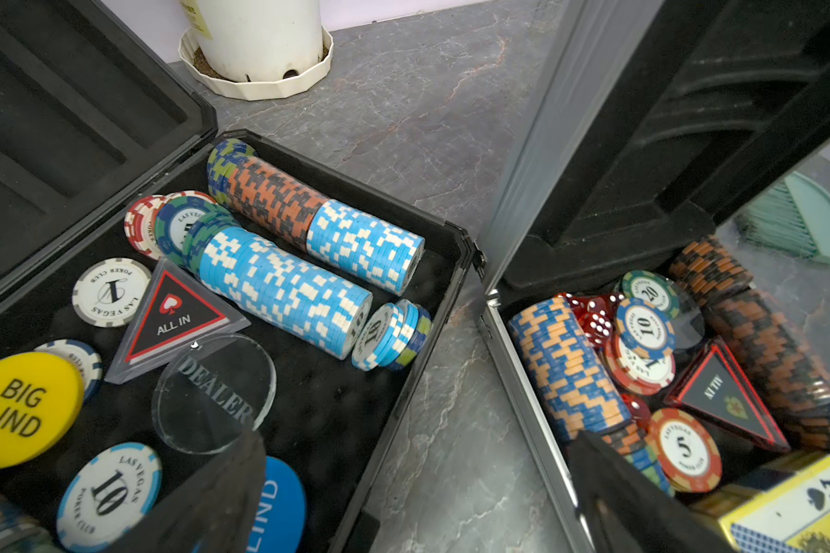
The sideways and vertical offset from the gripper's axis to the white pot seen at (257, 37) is 0.150 m left and 0.145 m up.
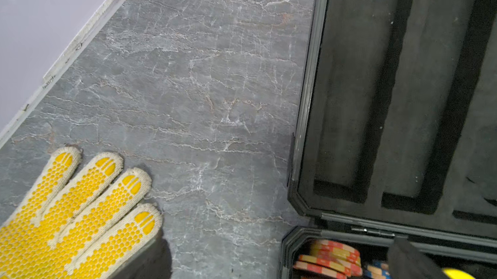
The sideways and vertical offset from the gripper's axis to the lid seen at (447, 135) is 0.123 m right and 0.012 m up.
